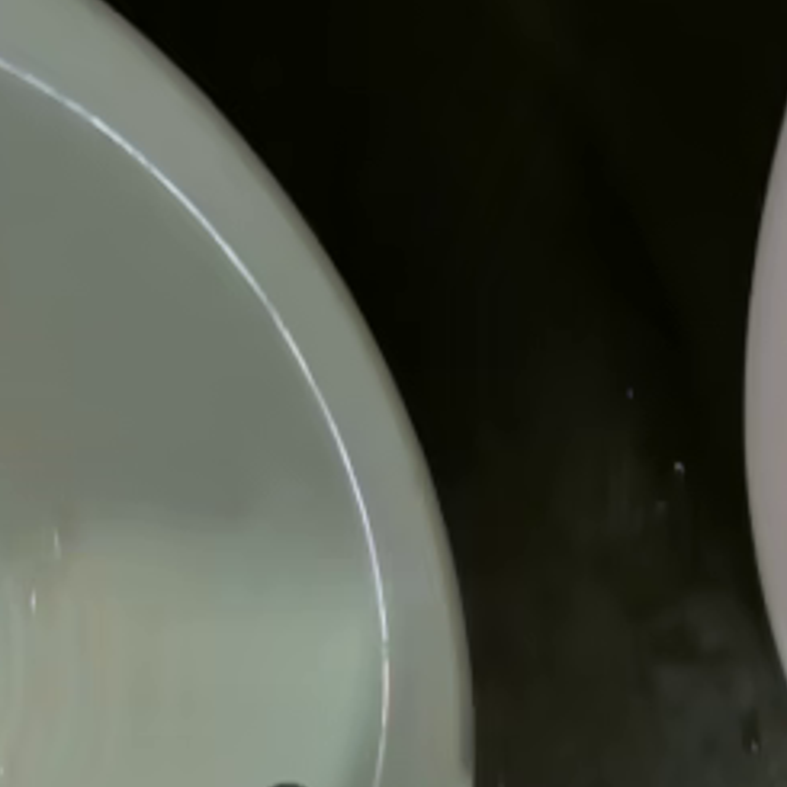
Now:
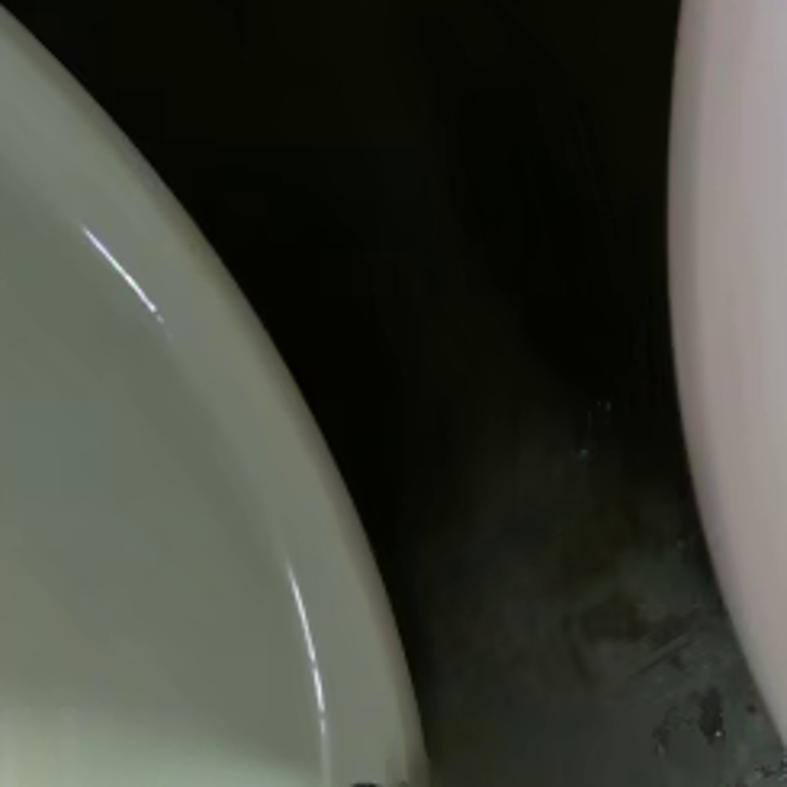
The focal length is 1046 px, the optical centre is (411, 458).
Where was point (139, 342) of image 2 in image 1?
[311, 393]
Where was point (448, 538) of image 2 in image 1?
[544, 568]
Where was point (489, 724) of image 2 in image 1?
[566, 725]
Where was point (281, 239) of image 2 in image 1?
[430, 320]
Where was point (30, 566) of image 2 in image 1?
[200, 567]
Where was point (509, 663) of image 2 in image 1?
[586, 675]
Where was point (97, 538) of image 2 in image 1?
[258, 547]
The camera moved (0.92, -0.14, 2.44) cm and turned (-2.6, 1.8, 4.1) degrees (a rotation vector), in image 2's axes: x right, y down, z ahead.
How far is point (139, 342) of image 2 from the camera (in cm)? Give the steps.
Match in image 1: (311, 393)
Lens distortion: small
Corrected for the turn = (311, 393) rotated by (2.6, -1.8, -4.1) degrees = (271, 353)
Parallax in x = 271 − 139 = 132 px
Pixels from centre = 271 − 411 = -140 px
Depth = (focal length × move right − pixels from centre × move ahead) ÷ parallax = (1046 × 0.92 − (-140) × 2.44) ÷ 132 = (962.32 − (-341.6)) ÷ 132 = 1303.92 ÷ 132 = 9.9 cm
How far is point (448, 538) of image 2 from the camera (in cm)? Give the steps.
Match in image 1: (544, 568)
Lens distortion: small
Corrected for the turn = (544, 568) rotated by (2.6, -1.8, -4.1) degrees = (516, 511)
Parallax in x = 516 − 448 = 68 px
Pixels from centre = 516 − 411 = 105 px
Depth = (focal length × move right − pixels from centre × move ahead) ÷ parallax = (1046 × 0.92 − 105 × 2.44) ÷ 68 = (962.32 − 256.2) ÷ 68 = 706.12 ÷ 68 = 10.4 cm
